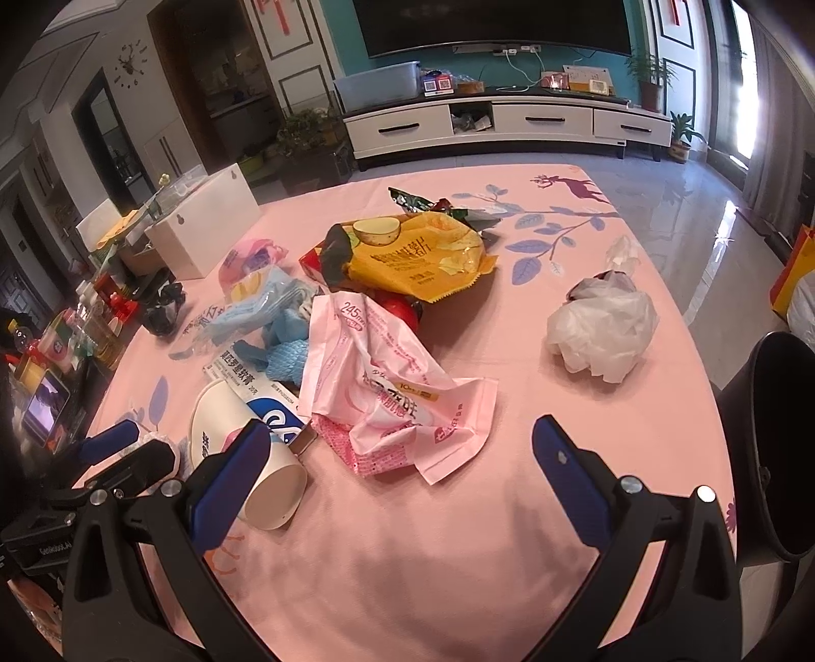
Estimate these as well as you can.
the yellow chip bag located at (x=413, y=255) compared to the pink wrapper, nearer ... The pink wrapper
the pink wrapper grasp width ... 8 cm
depth of the white plastic bag located at (x=601, y=326) ... 16 cm
